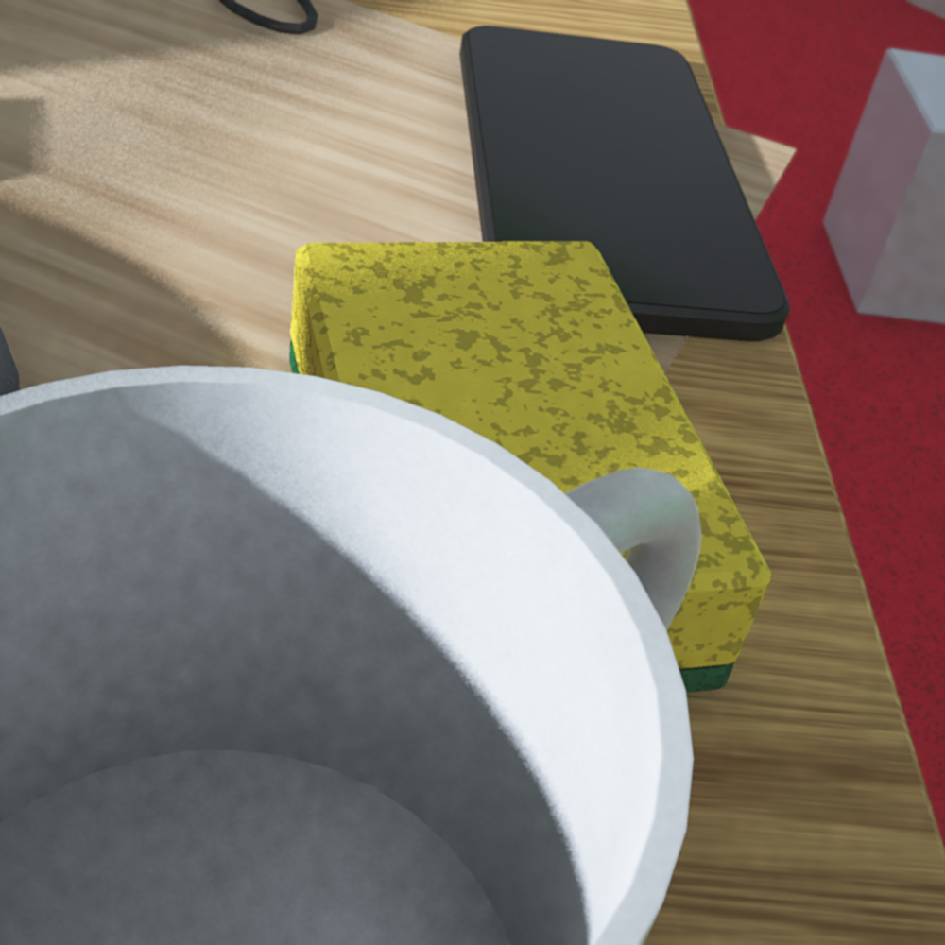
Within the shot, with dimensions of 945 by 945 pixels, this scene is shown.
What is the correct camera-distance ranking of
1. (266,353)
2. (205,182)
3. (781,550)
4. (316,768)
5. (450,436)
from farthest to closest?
1. (205,182)
2. (266,353)
3. (781,550)
4. (316,768)
5. (450,436)

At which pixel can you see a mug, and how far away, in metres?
(327, 674), 0.186 metres

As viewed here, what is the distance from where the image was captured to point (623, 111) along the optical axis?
37.5 cm

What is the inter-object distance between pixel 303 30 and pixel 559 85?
0.083 metres

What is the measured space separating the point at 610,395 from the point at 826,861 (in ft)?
0.289

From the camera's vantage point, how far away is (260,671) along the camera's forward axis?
0.188 m

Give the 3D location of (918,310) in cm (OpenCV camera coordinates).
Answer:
(59.2, -21.5, 172.6)

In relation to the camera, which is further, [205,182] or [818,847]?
[205,182]

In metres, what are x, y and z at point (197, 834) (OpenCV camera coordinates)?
(-0.040, 0.053, 0.189)

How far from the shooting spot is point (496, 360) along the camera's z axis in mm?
242

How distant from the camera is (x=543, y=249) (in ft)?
0.896

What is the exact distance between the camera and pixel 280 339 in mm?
286

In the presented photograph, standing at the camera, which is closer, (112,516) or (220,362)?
(112,516)

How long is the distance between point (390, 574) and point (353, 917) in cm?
5.2

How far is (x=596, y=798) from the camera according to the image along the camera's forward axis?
0.479 ft

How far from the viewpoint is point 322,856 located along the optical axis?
189 millimetres

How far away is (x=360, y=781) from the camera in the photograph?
20.0 cm

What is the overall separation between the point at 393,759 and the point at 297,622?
0.028 m
